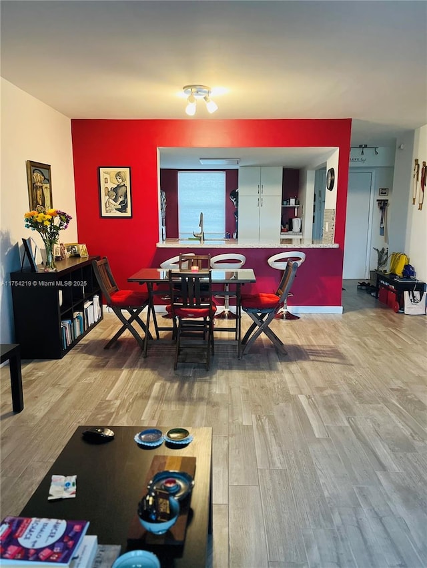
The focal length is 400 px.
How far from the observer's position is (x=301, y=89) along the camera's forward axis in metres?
3.82

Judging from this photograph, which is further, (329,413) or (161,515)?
(329,413)

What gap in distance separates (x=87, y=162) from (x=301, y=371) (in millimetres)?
3811

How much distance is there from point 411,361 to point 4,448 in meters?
3.49

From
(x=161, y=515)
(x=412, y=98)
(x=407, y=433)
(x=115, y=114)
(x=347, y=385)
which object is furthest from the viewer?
(x=115, y=114)

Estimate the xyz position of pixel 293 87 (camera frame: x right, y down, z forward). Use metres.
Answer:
(0.75, -1.83, 3.76)

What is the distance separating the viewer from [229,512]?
1.93 meters

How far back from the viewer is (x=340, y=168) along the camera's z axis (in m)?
5.28

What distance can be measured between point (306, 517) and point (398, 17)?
2.79 m

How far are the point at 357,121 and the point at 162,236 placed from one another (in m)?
3.04

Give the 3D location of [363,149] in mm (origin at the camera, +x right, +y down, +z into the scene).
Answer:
(2779, -2489, 7457)

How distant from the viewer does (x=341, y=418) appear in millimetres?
2793

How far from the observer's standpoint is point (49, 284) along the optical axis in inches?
147

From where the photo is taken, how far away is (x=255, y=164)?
7.41m

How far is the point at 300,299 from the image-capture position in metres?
5.68

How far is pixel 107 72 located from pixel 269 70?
1334mm

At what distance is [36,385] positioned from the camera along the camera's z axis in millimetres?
3295

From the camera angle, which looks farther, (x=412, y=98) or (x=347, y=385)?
(x=412, y=98)

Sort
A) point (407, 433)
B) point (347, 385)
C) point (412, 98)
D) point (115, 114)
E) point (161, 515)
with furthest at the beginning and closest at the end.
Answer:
1. point (115, 114)
2. point (412, 98)
3. point (347, 385)
4. point (407, 433)
5. point (161, 515)

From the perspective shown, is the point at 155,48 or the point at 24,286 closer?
the point at 155,48

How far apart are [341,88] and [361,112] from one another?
1.11 metres

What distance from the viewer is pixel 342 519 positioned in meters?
1.88

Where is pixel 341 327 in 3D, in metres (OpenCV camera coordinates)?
(1.57, 0.54, 4.97)
